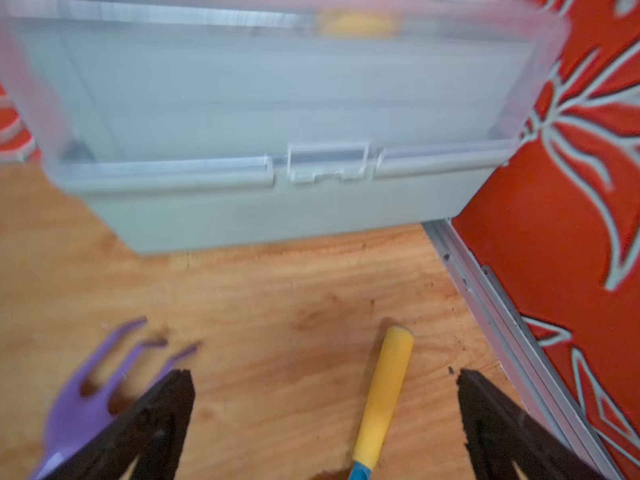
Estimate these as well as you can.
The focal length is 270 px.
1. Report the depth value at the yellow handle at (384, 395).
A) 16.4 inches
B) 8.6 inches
B
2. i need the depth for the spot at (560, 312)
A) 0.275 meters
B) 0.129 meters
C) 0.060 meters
A
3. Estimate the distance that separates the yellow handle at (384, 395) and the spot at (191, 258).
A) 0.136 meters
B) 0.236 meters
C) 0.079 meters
B
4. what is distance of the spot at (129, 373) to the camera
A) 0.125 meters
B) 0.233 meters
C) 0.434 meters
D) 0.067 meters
B
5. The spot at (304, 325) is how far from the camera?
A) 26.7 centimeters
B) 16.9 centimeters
A
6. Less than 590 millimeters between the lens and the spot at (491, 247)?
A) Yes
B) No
A
